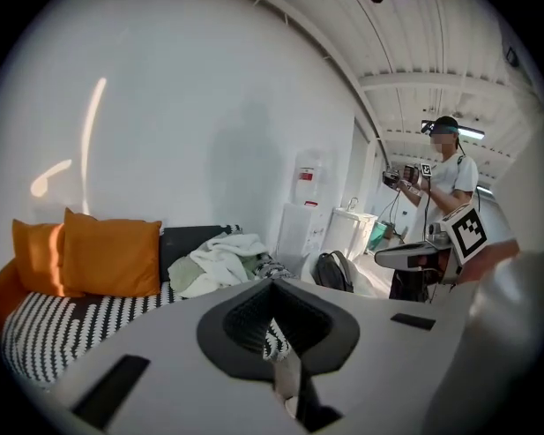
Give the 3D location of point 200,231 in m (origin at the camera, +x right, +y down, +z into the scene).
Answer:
(-0.439, 0.088, 0.760)

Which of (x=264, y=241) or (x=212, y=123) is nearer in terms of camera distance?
(x=212, y=123)

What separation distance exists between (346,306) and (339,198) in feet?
6.707

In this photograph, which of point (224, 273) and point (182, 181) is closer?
point (224, 273)

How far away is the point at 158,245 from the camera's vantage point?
55.2 cm

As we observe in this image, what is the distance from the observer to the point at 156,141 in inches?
19.54

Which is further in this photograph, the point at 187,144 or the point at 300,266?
the point at 300,266

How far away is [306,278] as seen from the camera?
2.759 ft

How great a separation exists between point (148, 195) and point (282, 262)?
1131 mm

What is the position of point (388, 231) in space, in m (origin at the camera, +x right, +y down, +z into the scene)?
(3.707, 0.458, 3.478)

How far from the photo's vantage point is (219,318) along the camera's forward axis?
0.054 m

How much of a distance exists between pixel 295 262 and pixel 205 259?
74.3 cm

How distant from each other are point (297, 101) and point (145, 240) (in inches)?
57.35

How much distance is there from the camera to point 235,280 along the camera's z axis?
58.2 cm

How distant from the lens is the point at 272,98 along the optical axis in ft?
2.605

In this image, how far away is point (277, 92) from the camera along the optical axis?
2.618 feet

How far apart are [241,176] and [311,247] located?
2.614 feet

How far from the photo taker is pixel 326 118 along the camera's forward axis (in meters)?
1.213

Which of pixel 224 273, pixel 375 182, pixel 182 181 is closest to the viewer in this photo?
pixel 224 273

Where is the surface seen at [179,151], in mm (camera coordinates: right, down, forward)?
(-499, -358, 588)

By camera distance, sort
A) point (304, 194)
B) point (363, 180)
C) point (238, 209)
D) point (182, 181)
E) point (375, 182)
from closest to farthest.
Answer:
1. point (182, 181)
2. point (238, 209)
3. point (304, 194)
4. point (363, 180)
5. point (375, 182)

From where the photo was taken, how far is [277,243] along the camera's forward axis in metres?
1.262

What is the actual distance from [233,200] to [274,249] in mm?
639
